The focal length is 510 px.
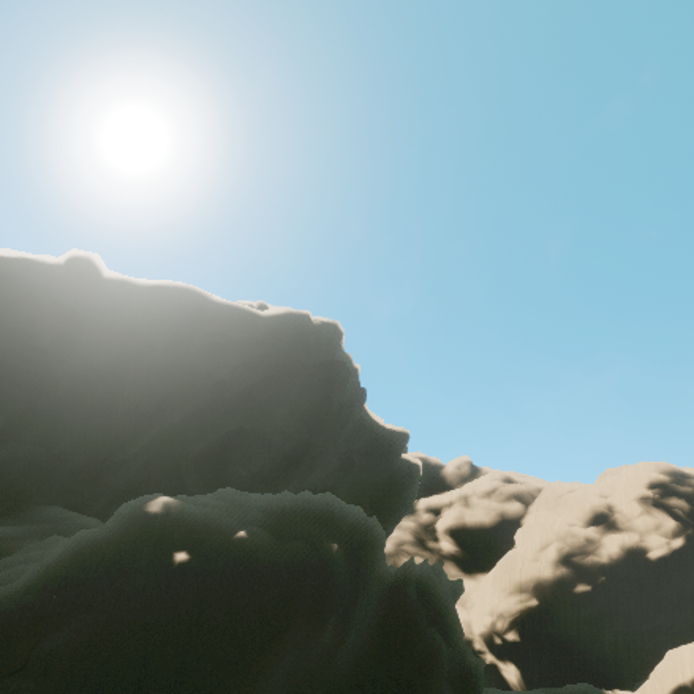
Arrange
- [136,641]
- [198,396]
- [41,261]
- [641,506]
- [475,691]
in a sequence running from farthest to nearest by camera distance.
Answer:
[641,506] → [41,261] → [198,396] → [475,691] → [136,641]

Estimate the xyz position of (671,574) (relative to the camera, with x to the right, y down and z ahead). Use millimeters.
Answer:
(41347, 28914, 67795)

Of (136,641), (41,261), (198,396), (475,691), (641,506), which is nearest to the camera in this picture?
(136,641)

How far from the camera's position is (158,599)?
1159cm

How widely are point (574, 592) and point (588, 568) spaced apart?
13.0ft

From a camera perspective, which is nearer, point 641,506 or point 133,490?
point 133,490

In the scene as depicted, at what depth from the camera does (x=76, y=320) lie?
3325 cm

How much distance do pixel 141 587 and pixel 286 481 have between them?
23.9 m

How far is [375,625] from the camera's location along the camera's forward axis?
16.0 meters

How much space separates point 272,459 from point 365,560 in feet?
65.6

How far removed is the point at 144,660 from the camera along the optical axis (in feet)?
35.4

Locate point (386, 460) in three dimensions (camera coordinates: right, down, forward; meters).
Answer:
(3.86, 11.26, 51.65)

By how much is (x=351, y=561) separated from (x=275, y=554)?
297cm

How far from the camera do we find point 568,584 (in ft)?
232

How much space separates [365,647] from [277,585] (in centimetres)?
469

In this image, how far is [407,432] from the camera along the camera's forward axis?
54.0 m

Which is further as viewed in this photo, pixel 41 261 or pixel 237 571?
pixel 41 261

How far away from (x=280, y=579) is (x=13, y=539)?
46.6 ft

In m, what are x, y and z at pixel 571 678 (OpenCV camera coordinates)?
(27.31, 40.35, 65.44)

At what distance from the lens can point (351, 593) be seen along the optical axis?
14611mm

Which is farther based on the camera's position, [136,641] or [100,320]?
[100,320]

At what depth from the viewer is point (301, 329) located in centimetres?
4081

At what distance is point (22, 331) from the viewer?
3090 cm
